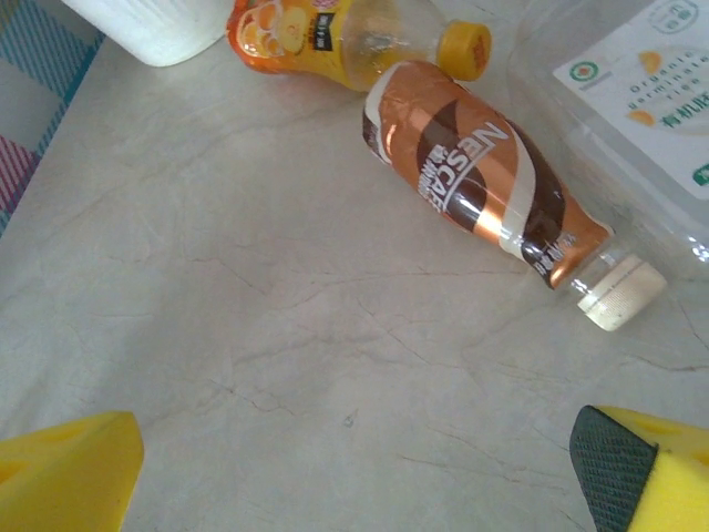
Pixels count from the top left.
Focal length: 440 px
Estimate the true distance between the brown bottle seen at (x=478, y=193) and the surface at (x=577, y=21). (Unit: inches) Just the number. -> 3.8
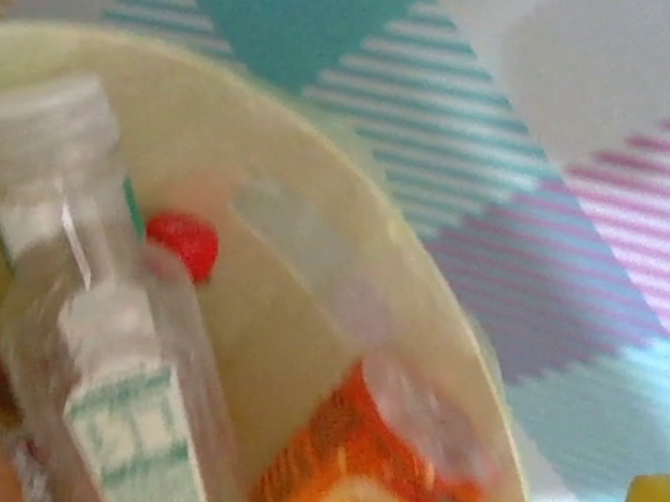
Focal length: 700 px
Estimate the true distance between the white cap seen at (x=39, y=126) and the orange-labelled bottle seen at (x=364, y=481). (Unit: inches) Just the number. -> 5.7
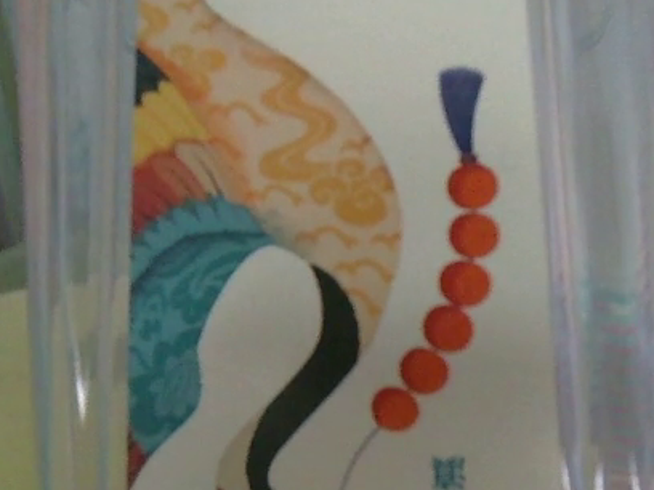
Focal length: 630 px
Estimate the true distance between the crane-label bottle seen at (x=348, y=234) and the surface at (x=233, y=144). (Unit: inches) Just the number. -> 0.6
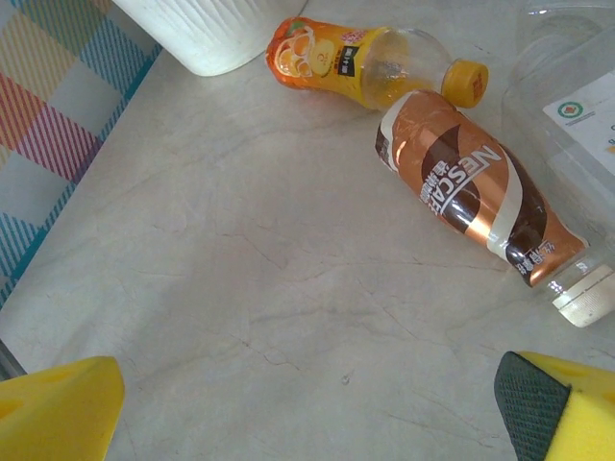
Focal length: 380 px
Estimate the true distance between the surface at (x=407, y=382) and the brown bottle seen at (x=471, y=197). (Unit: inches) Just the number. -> 4.7
